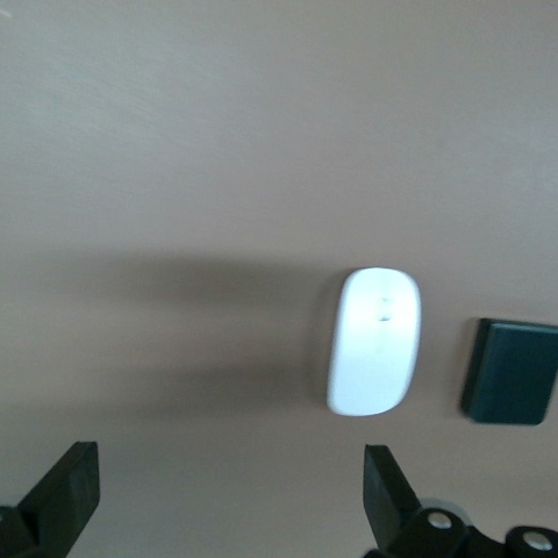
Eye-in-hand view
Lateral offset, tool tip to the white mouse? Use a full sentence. Centering the tool tip on the white mouse calls for a sideways translation of 9.1 centimetres to the right.
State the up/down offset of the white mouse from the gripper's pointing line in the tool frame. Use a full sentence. The TCP, moving up or down in the tool frame to center on the white mouse, needs to go 1.7 centimetres up.
